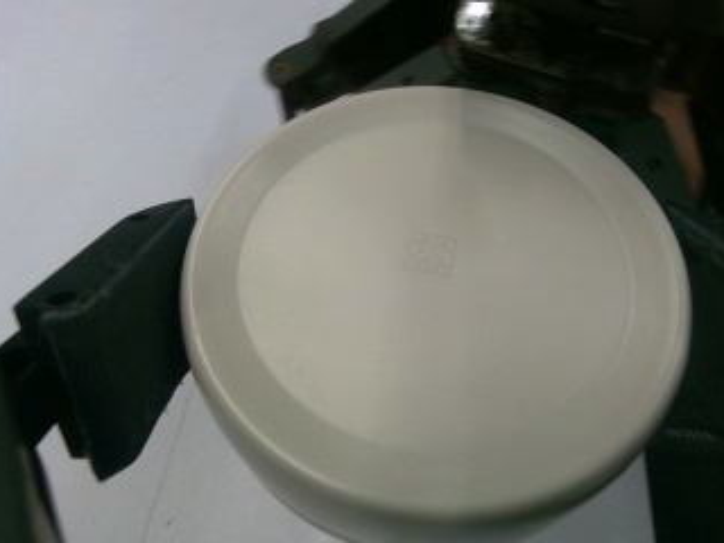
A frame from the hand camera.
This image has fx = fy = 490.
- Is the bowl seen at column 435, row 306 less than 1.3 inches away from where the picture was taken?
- No.
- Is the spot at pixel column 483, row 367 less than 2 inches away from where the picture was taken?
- No.
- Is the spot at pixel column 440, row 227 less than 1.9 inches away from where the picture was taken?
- No.
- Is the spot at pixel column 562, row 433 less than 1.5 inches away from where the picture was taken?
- No.
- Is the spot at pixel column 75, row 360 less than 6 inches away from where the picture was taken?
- Yes.
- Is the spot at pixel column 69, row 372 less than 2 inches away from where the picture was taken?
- No.
